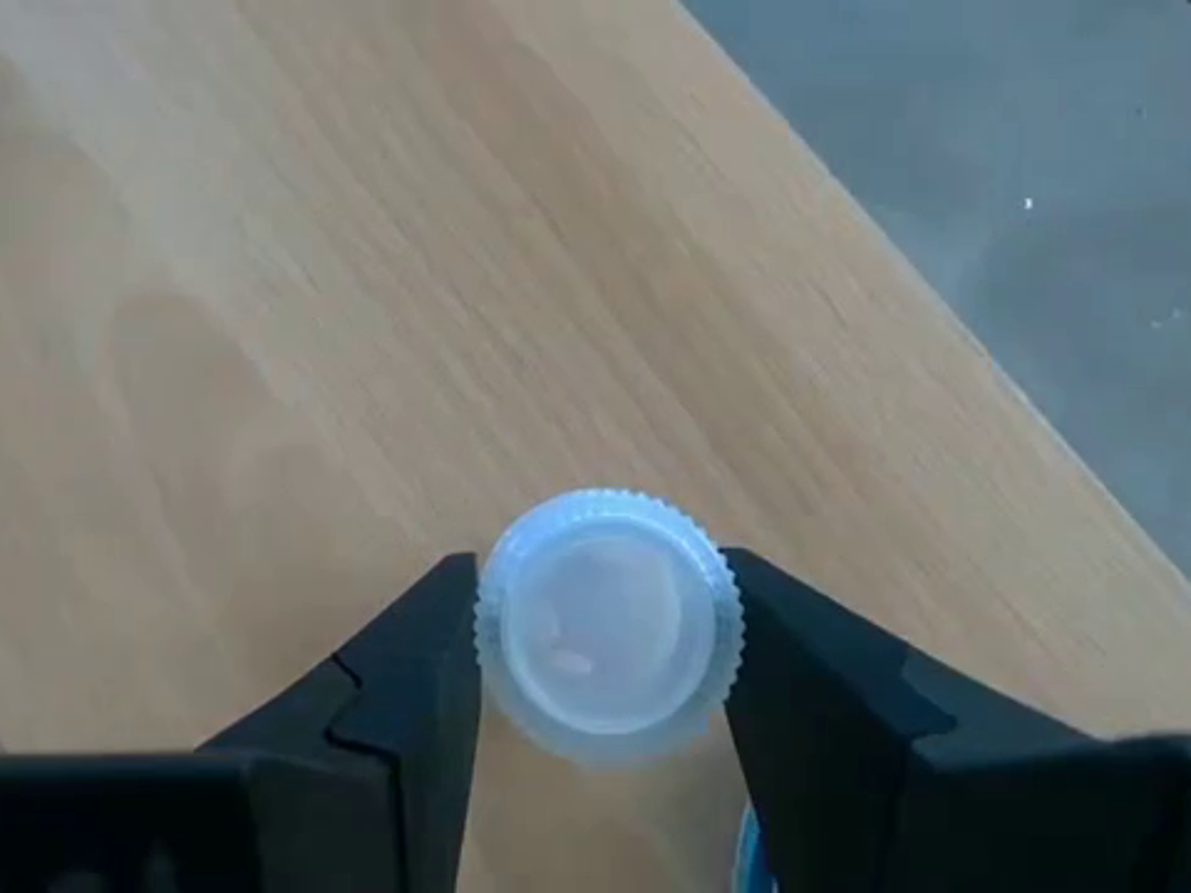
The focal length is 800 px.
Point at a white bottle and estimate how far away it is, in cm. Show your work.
Pixel: (604, 616)
Edges: (609, 489), (609, 762)
Span in the image = 762 - 489 = 273 px
Physical span ≈ 3.1 cm
Depth = focal length · physical span / span in the image = 800 · 3.1 / 273 = 9.1 cm
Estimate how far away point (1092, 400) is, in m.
1.135
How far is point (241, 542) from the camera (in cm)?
14.5
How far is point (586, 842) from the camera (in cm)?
14.5
